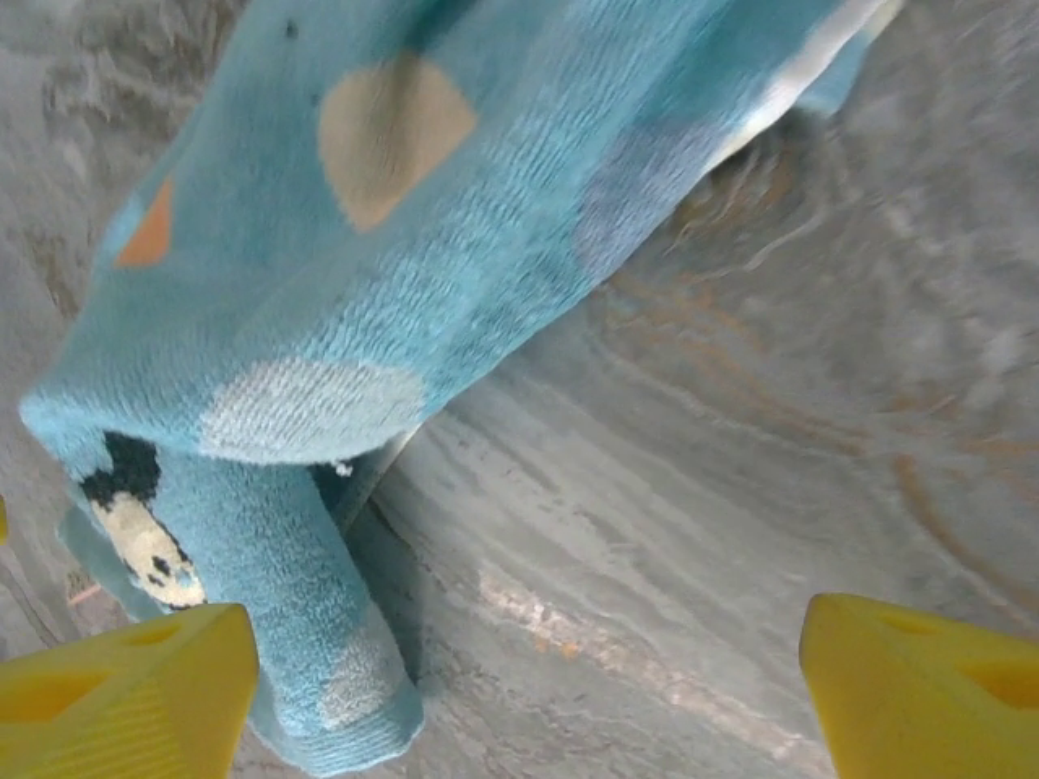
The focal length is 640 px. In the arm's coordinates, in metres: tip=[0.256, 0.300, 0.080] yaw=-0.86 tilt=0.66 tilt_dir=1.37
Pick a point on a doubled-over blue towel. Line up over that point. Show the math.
Doubled-over blue towel: at (189, 396)
Where the gripper would land: (641, 554)
Error right in the image ~ -0.064 m
Error up in the image ~ 0.037 m
Image right, in the arm's axes = (cos(yaw), sin(yaw)) = (cos(-0.86), sin(-0.86)) = (0.652, -0.758)
Image up, in the arm's axes = (-sin(yaw), cos(yaw)) = (0.758, 0.652)
Move = error right * image right + error up * image up = -0.064 * (0.652, -0.758) + 0.037 * (0.758, 0.652) = (-0.014, 0.073) m
Goal = tip + move = (0.256, 0.300) + (-0.014, 0.073) = (0.242, 0.373) m
Length of the move = sqrt((-0.014)**2 + 0.073**2) = 0.074 m
Lined up to begin with (within 0.02 m)? 0.074 >= 0.02, so no
